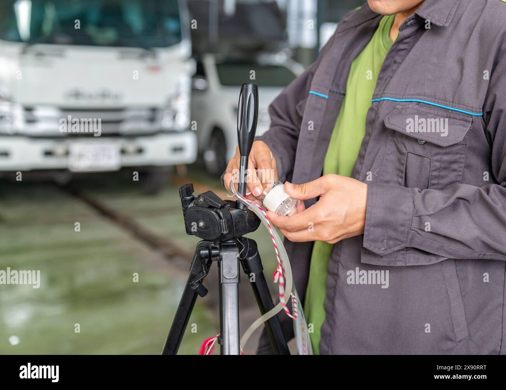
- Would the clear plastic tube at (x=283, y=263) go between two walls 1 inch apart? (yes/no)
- Yes.
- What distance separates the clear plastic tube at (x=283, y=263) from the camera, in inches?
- Around 49 inches.
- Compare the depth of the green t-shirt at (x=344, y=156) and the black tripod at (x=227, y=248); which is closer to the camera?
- The black tripod.
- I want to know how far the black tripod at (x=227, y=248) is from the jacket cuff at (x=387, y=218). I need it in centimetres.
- Around 24 centimetres.
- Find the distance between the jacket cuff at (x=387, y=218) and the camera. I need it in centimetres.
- Around 116 centimetres.
